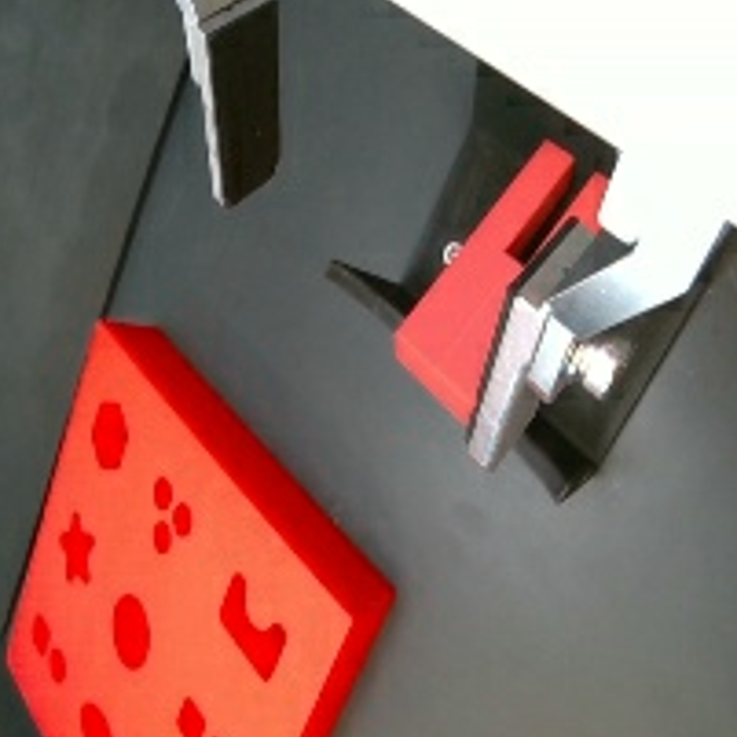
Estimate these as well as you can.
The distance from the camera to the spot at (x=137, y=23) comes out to 37.9 cm.
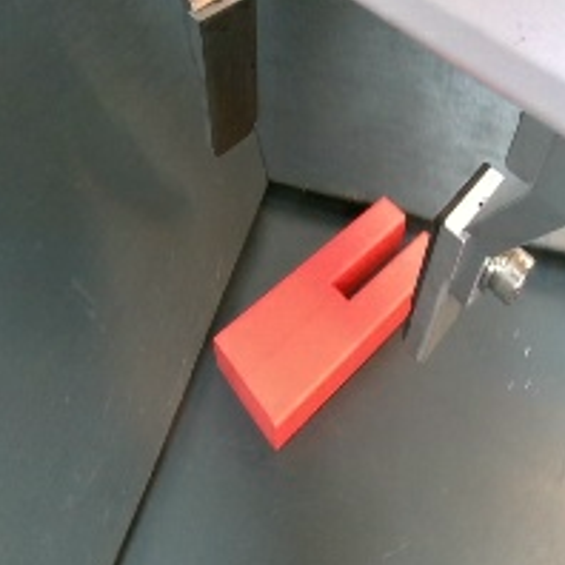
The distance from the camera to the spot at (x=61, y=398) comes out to 13.8 cm.
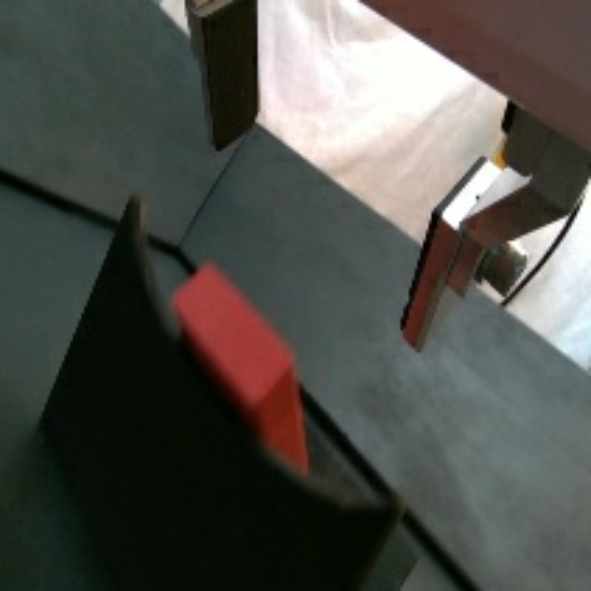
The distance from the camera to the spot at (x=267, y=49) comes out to 73.1 cm.
